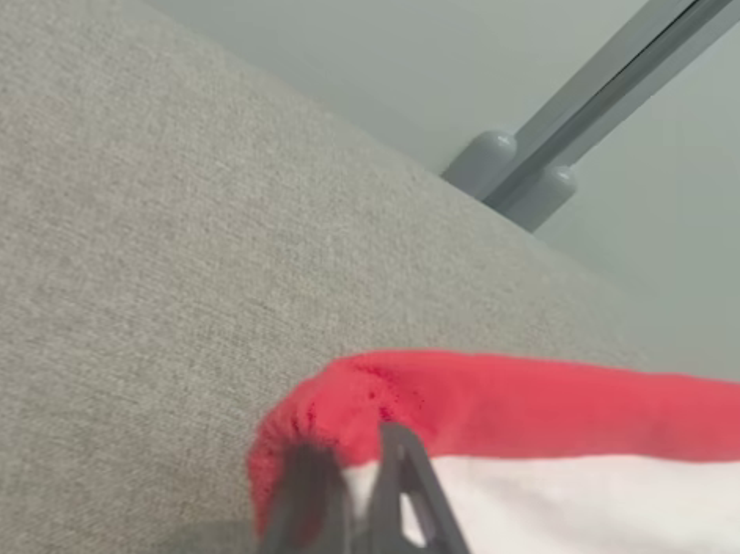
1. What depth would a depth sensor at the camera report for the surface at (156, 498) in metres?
0.152 m
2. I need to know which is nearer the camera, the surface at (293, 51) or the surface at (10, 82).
The surface at (10, 82)
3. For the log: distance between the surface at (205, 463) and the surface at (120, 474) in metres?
0.019 m
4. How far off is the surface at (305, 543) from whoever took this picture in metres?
0.083 m
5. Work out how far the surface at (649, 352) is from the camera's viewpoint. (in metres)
0.324 m
